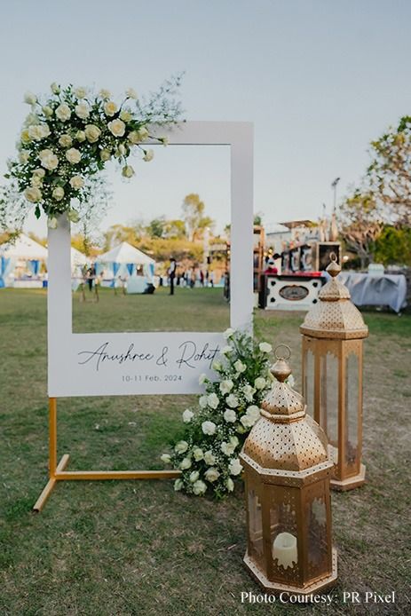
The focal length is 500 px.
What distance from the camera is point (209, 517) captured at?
2482mm

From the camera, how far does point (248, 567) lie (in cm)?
201

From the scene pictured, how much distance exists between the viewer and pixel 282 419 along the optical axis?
5.95ft

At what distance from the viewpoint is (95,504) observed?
2.62 metres

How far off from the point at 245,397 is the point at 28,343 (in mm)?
5538

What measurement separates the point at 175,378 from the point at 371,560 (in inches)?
53.7

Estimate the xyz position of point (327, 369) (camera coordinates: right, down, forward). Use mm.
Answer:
(678, 344, 2787)

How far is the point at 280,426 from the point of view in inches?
72.0

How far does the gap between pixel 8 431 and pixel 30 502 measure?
1278 millimetres

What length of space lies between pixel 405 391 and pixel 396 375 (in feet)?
2.47

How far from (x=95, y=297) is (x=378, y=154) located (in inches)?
390

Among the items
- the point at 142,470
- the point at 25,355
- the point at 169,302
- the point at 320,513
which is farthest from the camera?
the point at 169,302

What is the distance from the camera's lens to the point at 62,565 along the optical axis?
2.07 metres

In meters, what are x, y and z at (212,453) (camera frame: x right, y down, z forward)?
(0.04, 0.79, 2.71)

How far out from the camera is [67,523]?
2.42 meters

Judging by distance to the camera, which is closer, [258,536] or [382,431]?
[258,536]

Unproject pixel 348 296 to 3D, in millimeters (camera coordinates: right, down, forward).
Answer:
(787, -61, 2754)

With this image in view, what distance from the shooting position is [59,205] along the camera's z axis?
266 cm

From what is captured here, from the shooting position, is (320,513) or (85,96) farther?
(85,96)

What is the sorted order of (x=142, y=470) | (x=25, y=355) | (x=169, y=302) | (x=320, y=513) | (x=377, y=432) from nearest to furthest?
(x=320, y=513), (x=142, y=470), (x=377, y=432), (x=25, y=355), (x=169, y=302)

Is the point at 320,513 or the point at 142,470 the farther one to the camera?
the point at 142,470

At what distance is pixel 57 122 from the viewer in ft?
8.43

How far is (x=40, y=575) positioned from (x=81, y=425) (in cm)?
203
